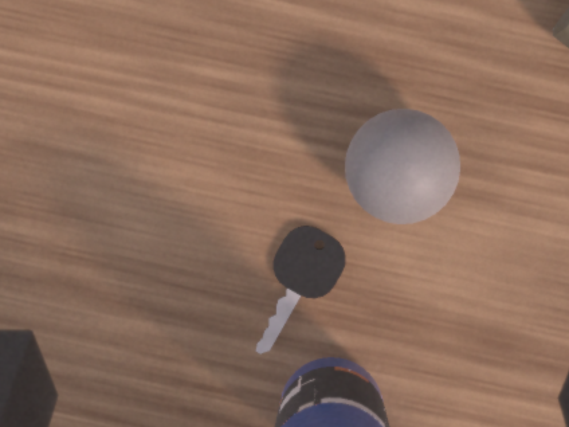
### how far away is the key seen at (302,274) from the camera in this shot
Report lengths in inches.
11.3 inches

### Depth-wise, the ball seen at (403,165) or the spot at pixel (384,330): which comes first?
the ball seen at (403,165)

### Estimate the distance from the camera to the spot at pixel (416,180). Report lengths in inches.
9.7 inches

### Depth estimate for the spot at pixel (224,369), please. Report lengths in inches.
11.6 inches

### how far away is the spot at pixel (220,313) from the camera in this shot
Report lengths in inches.
11.6 inches

### What's the camera's distance to the spot at pixel (475,253)? Report lengths in inches.
11.3 inches

